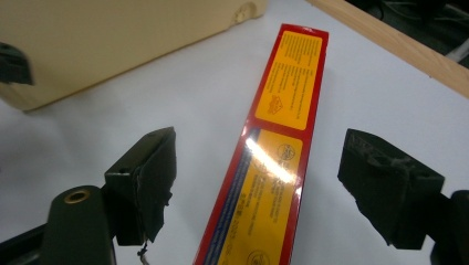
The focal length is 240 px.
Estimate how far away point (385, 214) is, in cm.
7.3
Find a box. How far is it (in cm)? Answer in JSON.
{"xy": [248, 237], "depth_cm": 14.0}
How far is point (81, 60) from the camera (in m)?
0.230
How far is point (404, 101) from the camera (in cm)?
28.4
